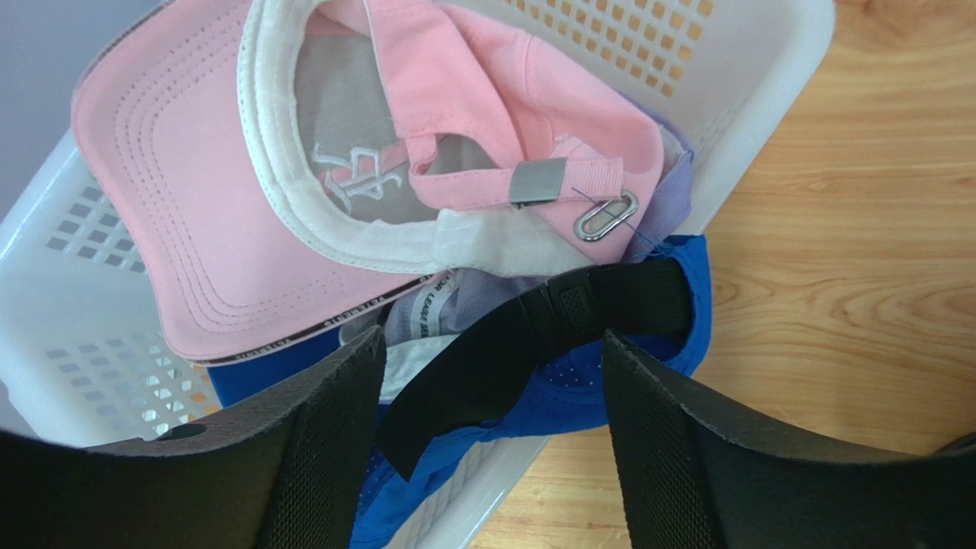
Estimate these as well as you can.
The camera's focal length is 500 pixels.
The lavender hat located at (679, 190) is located nine centimetres from the end effector's fingertips.
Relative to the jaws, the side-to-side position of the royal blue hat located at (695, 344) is six centimetres to the right.
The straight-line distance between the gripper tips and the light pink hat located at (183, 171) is twenty centimetres.
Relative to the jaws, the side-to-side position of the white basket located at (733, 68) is eleven centimetres to the right.
